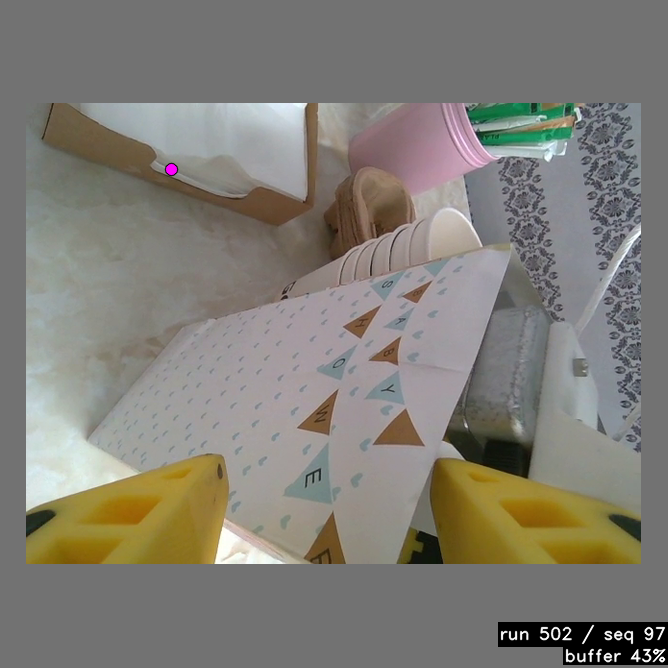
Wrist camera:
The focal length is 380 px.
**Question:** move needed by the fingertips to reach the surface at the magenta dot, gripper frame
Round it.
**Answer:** In gripper coordinates, the offset from the fingertips to the surface at the magenta dot is 12 centimetres to the left, 6 centimetres up and 25 centimetres forward.

